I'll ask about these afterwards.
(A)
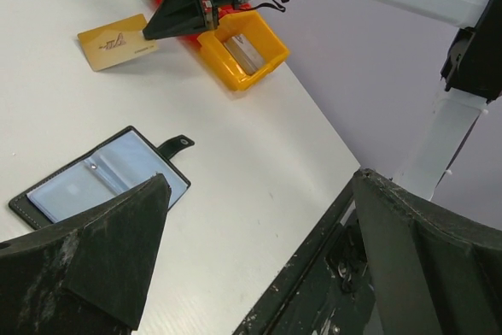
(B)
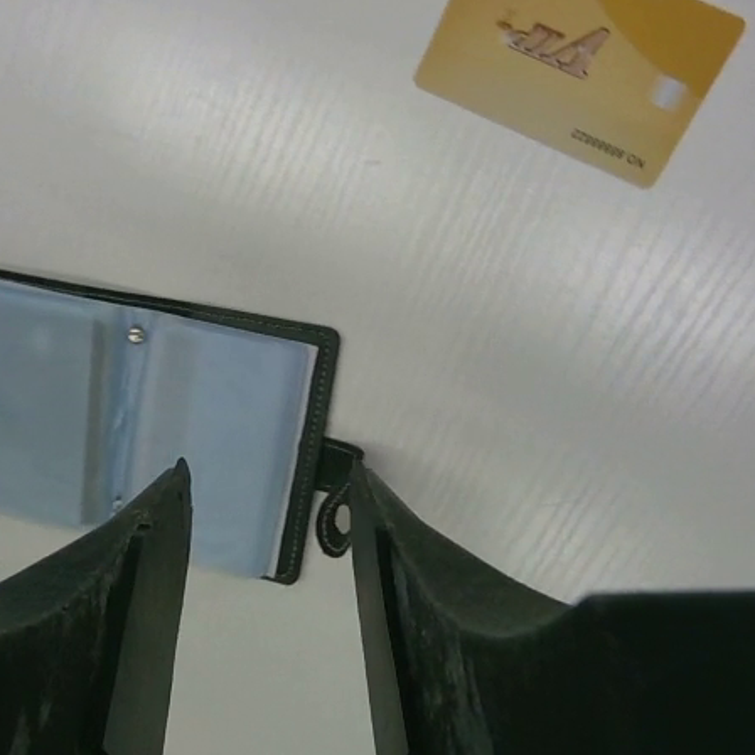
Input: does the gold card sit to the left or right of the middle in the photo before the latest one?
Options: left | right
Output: left
